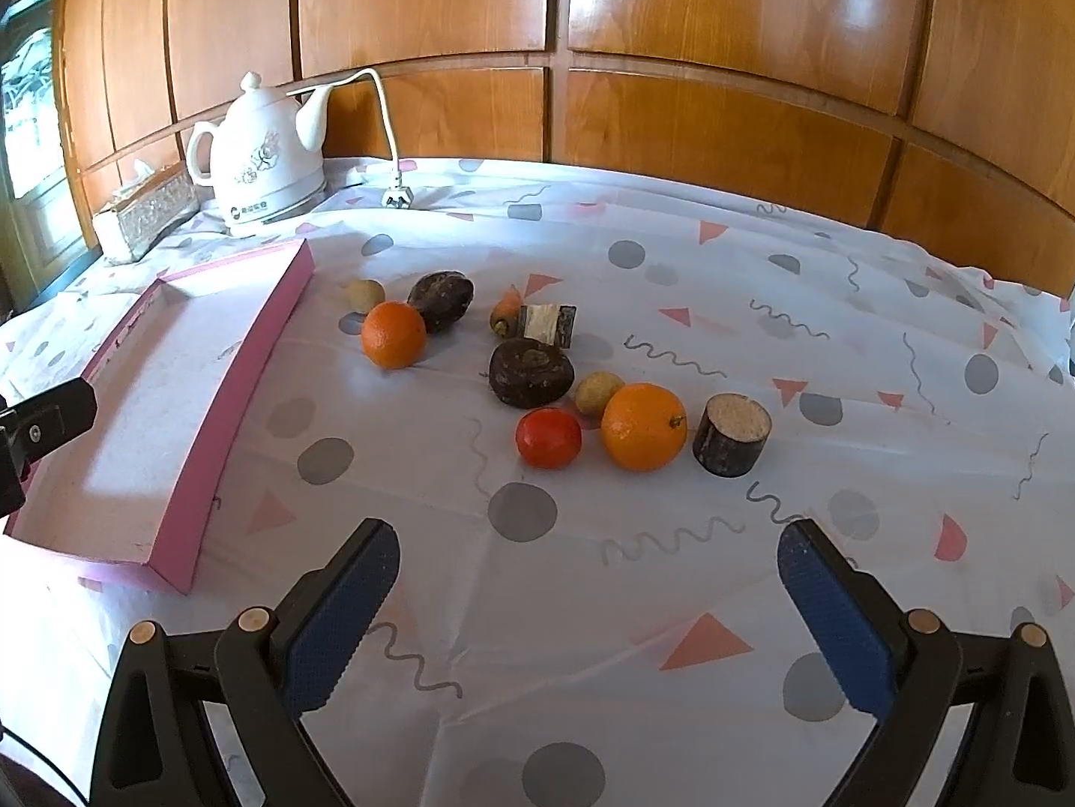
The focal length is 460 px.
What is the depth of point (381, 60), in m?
0.421
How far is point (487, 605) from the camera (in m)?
0.158
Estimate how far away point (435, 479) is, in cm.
20.1
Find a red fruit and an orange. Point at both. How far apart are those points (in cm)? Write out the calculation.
Red fruit: pixel (545, 435), depth ≈ 20.3 cm
Orange: pixel (645, 428), depth ≈ 19.8 cm
Offset in the image plane ≈ 4.4 cm
Depth offset = 20.3 - 19.8 = 0.5 cm
Straight-line distance = √(offset in the image plane² + depth offset²) = √(4.4² + 0.5²) = 4.4 cm
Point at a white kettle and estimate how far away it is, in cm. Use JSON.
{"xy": [266, 150], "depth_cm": 37.2}
